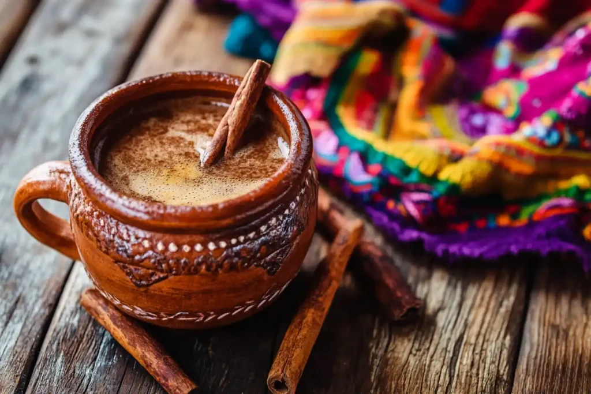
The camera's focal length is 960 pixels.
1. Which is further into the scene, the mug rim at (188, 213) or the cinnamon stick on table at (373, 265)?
cinnamon stick on table
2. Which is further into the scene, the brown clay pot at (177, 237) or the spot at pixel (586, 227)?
spot at pixel (586, 227)
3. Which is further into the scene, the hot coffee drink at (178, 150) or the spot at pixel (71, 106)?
spot at pixel (71, 106)
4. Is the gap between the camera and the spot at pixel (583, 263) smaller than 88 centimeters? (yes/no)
Yes
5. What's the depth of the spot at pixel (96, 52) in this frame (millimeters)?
570
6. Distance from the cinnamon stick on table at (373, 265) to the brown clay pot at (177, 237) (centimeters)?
12
